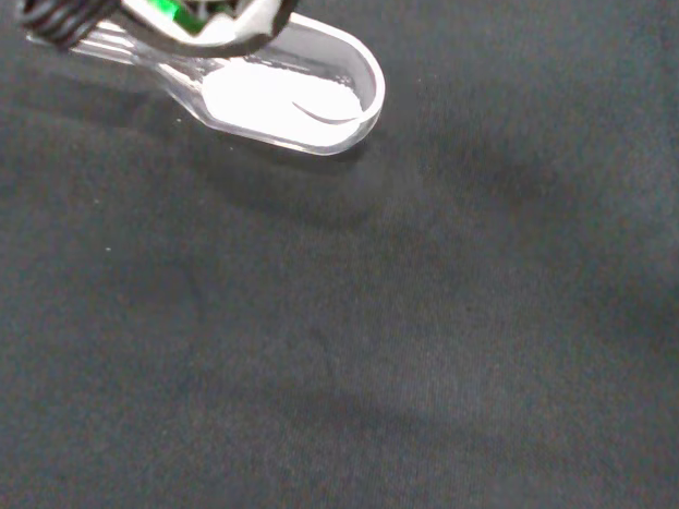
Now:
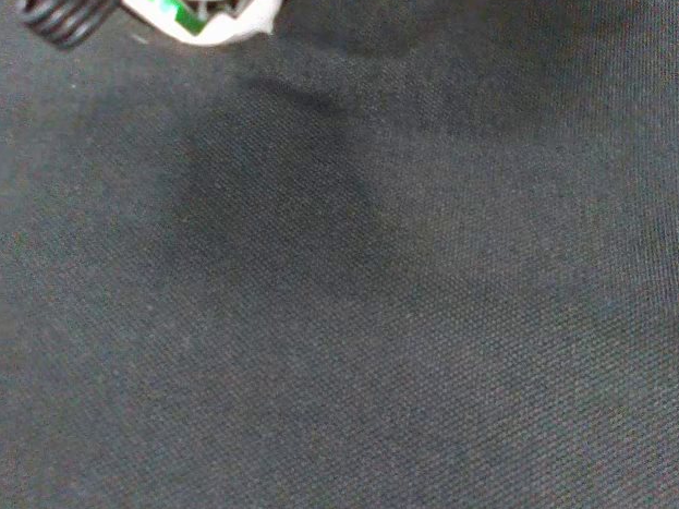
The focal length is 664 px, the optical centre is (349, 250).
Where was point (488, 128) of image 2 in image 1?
[418, 289]
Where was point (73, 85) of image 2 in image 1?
[109, 250]
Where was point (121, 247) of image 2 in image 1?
[144, 383]
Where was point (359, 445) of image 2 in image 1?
out of view
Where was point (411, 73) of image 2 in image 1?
[363, 243]
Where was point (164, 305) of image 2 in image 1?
[174, 429]
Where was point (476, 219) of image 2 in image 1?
[406, 362]
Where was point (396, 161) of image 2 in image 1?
[349, 315]
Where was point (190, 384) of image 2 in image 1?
[193, 490]
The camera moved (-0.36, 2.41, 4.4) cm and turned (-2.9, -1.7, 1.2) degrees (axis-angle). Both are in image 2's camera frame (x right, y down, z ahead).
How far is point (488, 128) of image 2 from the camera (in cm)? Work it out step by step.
Match in image 1: (418, 289)
Lens distortion: small
With the camera's turn undone = (418, 289) rotated by (2.9, 1.7, -1.2) degrees = (438, 254)
Shift in y = 254 − 128 = 126 px
Pixels from centre = 254 − 250 = 4 px
Depth = (focal length × move down − pixels from centre × move ahead) / shift = (664 × 2.41 − 4 × 4.4) / 126 = (1600.24 − 17.6) / 126 = 1582.64 / 126 = 12.6 cm
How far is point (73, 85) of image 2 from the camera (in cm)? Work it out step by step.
Match in image 1: (109, 250)
Lens distortion: small
With the camera's turn undone = (109, 250) rotated by (2.9, 1.7, -1.2) degrees = (131, 221)
Shift in y = 221 − 85 = 136 px
Pixels from centre = 221 − 250 = -29 px
Depth = (focal length × move down − pixels from centre × move ahead) / shift = (664 × 2.41 − (-29) × 4.4) / 136 = (1600.24 − (-127.6)) / 136 = 1727.84 / 136 = 12.7 cm
